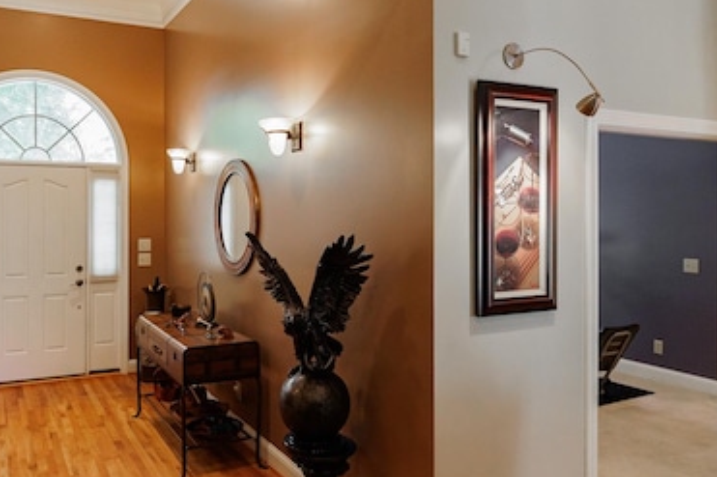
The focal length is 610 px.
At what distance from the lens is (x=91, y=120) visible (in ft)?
18.9

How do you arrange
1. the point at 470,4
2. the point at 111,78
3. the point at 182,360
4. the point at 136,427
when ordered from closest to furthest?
the point at 470,4 < the point at 182,360 < the point at 136,427 < the point at 111,78

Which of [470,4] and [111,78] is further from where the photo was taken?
[111,78]

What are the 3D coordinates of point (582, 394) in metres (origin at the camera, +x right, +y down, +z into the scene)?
(1.03, 0.73, 3.04)

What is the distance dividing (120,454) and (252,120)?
243 centimetres

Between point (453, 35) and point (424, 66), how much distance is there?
0.17m

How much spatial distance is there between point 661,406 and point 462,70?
414 cm

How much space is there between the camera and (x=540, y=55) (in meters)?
2.83

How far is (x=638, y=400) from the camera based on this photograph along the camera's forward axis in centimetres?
566

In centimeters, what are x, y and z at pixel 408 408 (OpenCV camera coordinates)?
(20, 73, 271)

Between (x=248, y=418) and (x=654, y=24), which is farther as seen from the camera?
(x=248, y=418)

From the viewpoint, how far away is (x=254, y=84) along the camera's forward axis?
13.4 feet

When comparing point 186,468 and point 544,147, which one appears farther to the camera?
point 186,468

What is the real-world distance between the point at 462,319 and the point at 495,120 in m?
0.86

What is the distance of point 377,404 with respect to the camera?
9.56 feet

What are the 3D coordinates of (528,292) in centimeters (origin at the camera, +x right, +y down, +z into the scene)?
(74, 23, 281)

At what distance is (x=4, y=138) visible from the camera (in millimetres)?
5319

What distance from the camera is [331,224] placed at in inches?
128

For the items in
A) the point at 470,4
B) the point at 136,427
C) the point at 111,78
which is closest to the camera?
the point at 470,4

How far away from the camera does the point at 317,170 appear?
11.0 feet

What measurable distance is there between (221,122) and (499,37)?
2.56 meters

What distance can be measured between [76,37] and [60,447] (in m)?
3.78

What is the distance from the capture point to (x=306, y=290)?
3.46m
